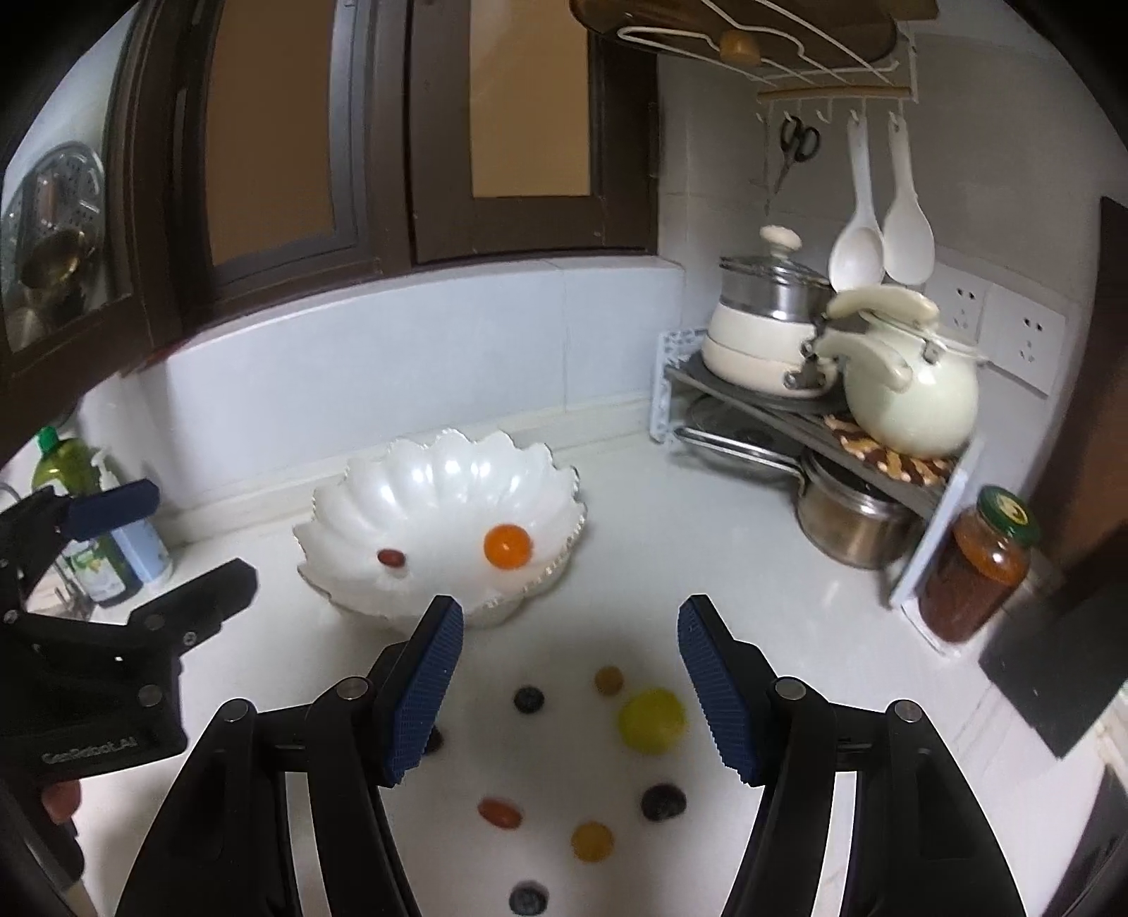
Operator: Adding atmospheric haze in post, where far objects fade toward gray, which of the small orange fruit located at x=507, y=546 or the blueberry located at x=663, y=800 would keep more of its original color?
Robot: the blueberry
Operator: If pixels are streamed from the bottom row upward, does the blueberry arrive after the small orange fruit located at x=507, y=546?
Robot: no
